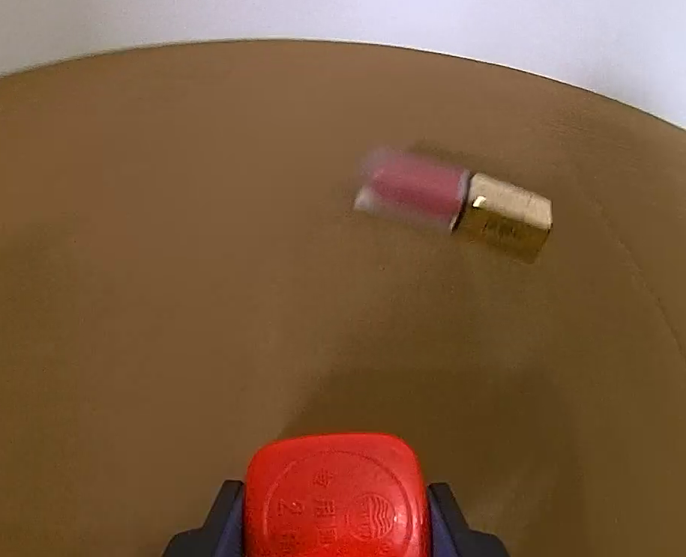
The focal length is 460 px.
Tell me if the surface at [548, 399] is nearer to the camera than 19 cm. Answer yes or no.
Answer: Yes
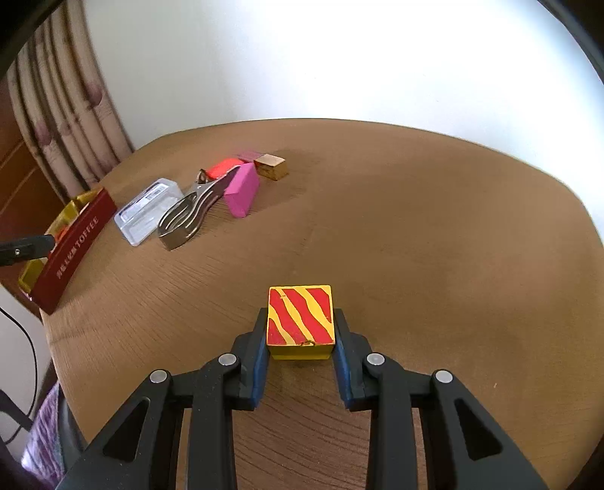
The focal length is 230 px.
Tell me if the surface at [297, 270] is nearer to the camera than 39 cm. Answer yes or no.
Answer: Yes
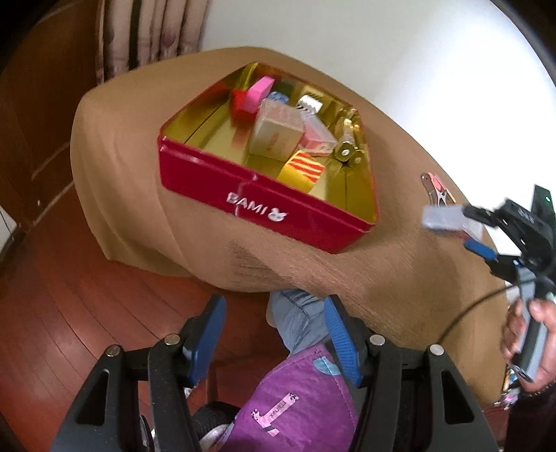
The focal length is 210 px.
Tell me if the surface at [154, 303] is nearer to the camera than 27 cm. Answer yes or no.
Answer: No
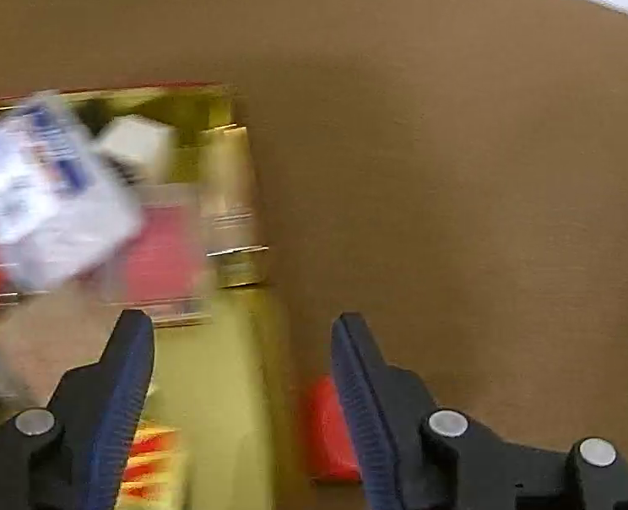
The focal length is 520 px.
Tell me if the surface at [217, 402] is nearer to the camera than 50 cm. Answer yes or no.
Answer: Yes
